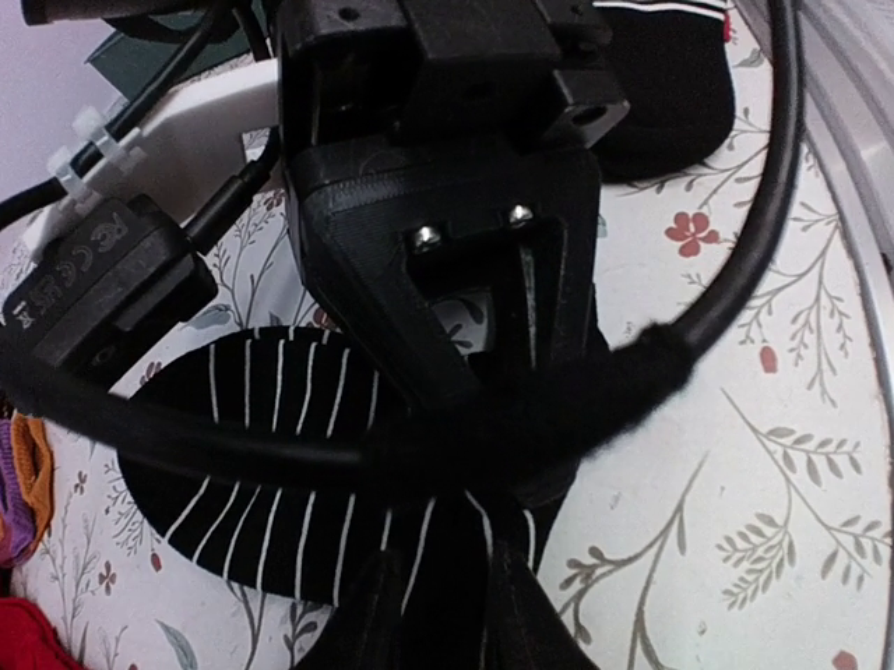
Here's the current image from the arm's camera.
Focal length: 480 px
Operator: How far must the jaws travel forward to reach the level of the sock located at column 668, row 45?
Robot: I'd say 5.7in.
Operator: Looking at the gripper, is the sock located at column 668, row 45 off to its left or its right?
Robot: That's right.
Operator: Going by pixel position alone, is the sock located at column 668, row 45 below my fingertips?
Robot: No.
